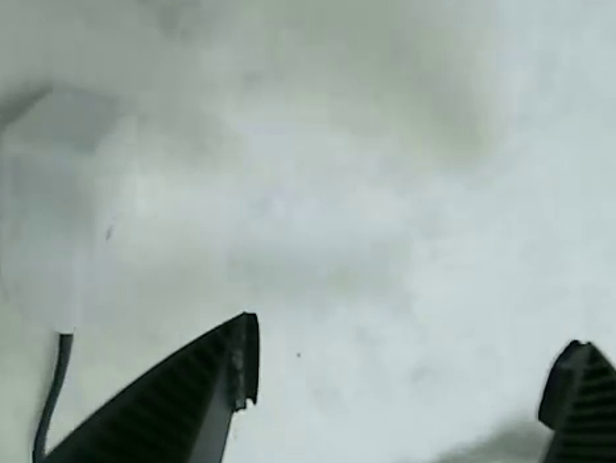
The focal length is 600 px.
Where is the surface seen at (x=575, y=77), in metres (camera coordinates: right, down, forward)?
(0.064, -0.037, 0.150)

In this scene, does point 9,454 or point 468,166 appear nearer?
point 468,166

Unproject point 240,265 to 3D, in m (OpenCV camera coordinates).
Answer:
(-0.019, 0.010, 0.170)

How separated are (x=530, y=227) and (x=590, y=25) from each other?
5.1cm

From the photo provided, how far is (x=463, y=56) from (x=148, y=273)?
102 mm

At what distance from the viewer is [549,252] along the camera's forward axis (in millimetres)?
168

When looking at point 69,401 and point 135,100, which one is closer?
point 135,100

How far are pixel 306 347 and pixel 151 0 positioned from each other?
0.10 m

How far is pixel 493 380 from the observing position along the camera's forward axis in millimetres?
185

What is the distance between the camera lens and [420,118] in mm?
154

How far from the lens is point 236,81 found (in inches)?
5.91

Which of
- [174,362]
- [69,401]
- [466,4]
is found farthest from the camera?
[69,401]

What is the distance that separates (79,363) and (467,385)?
12.0cm

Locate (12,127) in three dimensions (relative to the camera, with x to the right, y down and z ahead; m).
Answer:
(-0.073, -0.026, 0.146)

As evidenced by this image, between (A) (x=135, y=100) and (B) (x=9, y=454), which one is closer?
(A) (x=135, y=100)

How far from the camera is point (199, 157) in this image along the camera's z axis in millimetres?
157

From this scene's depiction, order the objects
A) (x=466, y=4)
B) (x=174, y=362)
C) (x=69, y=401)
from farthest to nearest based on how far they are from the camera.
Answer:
(x=69, y=401)
(x=466, y=4)
(x=174, y=362)

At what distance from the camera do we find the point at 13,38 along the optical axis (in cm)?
14.6

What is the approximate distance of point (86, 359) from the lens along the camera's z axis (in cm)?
18.2

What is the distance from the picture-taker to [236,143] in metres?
0.16

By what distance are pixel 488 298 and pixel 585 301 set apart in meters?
0.03

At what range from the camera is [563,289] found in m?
0.17

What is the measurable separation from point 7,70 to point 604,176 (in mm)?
154
